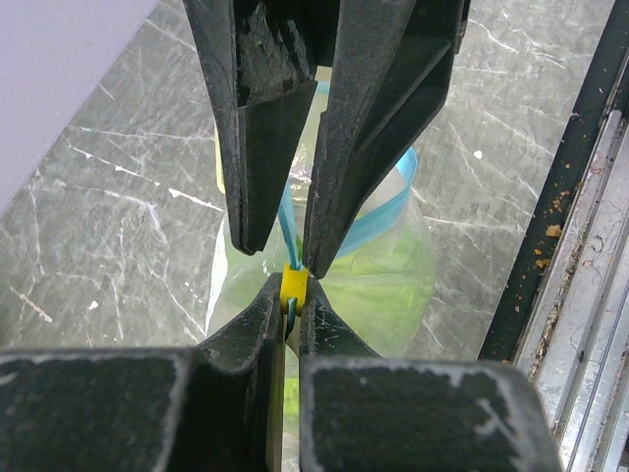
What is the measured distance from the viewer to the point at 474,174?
1.373 ft

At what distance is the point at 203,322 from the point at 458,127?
14.59 inches

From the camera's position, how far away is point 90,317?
1.591 ft

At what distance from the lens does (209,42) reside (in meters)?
0.098

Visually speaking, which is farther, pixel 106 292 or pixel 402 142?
pixel 106 292

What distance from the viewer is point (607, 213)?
14.48 inches

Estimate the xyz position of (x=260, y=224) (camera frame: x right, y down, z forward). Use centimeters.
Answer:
(-1.7, -0.5, 12.8)

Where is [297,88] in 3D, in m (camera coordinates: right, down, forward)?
(-0.006, -0.053, 0.134)

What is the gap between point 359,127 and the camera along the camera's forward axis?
0.333 ft

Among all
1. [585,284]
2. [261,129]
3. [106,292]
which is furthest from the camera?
[106,292]

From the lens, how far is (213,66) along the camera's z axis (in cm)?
10.0

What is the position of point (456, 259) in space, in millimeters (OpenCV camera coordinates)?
(145, 21, 391)

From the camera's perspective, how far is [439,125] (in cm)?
45.2

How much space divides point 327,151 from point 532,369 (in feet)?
1.099

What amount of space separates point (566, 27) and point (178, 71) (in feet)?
1.794

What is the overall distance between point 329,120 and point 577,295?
0.356 metres

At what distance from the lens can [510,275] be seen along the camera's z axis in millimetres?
385

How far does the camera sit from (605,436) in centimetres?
30.6

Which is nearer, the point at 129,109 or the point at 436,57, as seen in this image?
the point at 436,57

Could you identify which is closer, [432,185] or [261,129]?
[261,129]

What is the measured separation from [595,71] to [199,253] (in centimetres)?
51.4

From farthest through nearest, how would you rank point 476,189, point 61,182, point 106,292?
point 61,182, point 106,292, point 476,189

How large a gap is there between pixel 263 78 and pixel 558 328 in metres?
0.355
